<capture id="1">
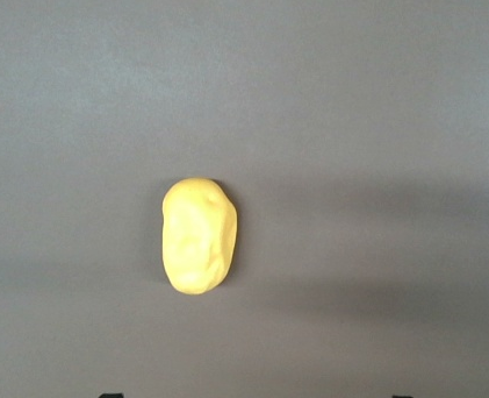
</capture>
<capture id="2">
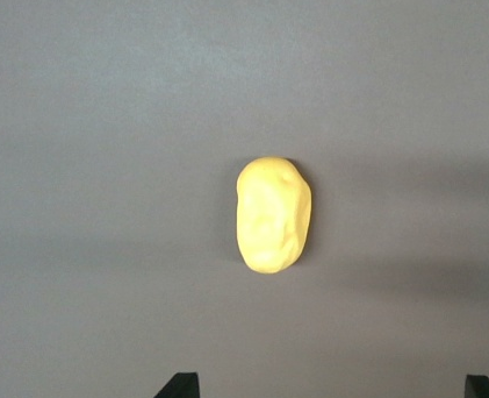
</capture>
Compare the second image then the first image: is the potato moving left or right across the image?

left

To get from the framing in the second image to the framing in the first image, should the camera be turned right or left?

right

